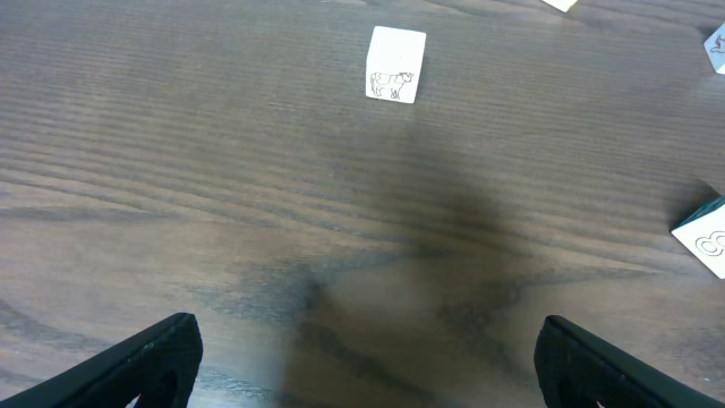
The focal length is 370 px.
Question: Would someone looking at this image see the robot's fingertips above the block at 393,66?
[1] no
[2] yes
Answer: 1

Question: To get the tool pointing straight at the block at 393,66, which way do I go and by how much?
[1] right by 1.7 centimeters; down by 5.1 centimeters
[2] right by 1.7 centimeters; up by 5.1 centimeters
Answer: 2

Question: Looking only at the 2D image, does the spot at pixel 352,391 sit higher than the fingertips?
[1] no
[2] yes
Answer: 1

